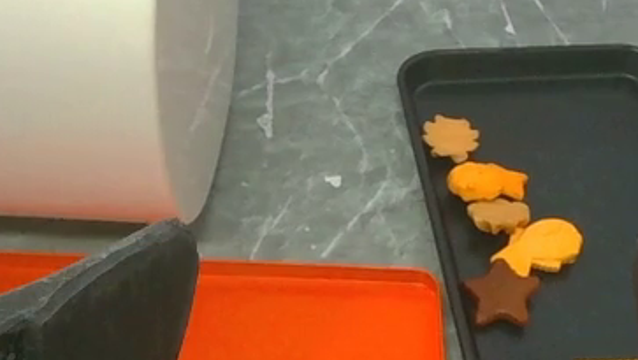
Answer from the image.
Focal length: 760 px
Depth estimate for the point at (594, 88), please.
Approximately 24.9 in
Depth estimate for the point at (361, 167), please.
Approximately 22.4 in
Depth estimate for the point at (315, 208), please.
Approximately 21.4 in
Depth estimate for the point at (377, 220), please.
Approximately 21.1 in
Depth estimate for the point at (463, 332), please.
Approximately 17.6 in
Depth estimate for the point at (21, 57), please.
Approximately 14.2 in
